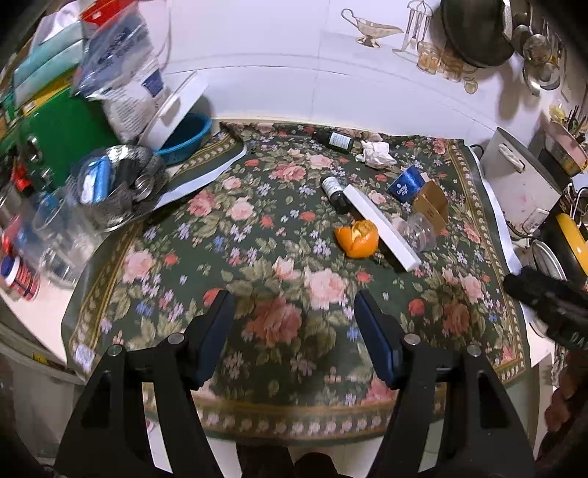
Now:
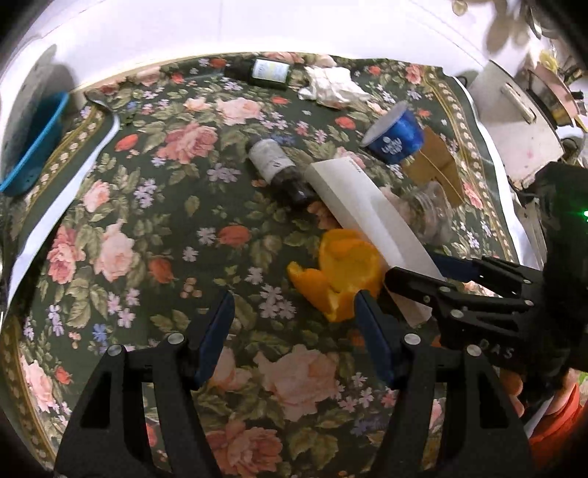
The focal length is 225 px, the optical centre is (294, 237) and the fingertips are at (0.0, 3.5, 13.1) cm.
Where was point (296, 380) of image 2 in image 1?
[322, 285]
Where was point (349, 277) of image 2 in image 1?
[362, 234]
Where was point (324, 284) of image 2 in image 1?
[350, 234]
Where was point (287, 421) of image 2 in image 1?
[310, 307]
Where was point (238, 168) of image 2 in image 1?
[315, 189]
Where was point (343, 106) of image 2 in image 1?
[381, 167]
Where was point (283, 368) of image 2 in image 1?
[317, 277]
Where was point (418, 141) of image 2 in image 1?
[417, 186]
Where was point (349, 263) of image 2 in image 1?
[362, 228]
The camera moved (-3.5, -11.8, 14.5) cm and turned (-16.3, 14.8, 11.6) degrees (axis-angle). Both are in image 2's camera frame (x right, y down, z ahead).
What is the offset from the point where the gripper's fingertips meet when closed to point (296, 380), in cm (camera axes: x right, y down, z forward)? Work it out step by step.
Same point in image 1: (322, 285)
Lens distortion: too large to triangulate
Estimated depth ~ 13.1 cm
Right of the camera ~ 0.1 cm
Down from the camera ~ 9.8 cm
From the fingertips = (right, down, depth) - fingertips = (0.1, 9.8, 13.1) - (0.0, 3.5, 13.1) = (0.1, 6.3, 0.0) cm
Between the fingers? no
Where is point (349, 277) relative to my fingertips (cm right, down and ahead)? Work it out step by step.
Same point in image 1: (362, 234)
Lens distortion: small
Corrected for the turn = (362, 234) rotated by (16.3, -14.8, -11.6) degrees = (295, 161)
Disparity in y = 161 - 277 = -116 px
Pixels from centre = 161 - 237 = -76 px
Depth = (focal length * move down - pixels from centre * move ahead) / disparity = (225 * (-11.8) - (-76) * 14.5) / (-116) = (-2655 - (-1102)) / (-116) = -1553 / (-116) = 13.4 cm
Right of the camera = (x - centre x) * depth / focal length = (349 - 294) * 13.4 / 225 = 3.3 cm
Down from the camera = (y - centre y) * depth / focal length = (277 - 237) * 13.4 / 225 = 2.4 cm
From the fingertips = (right, down, depth) - fingertips = (3.3, 2.4, 13.4) - (0.0, 3.5, 13.1) = (3.3, -1.1, 0.3) cm
Between the fingers? maybe
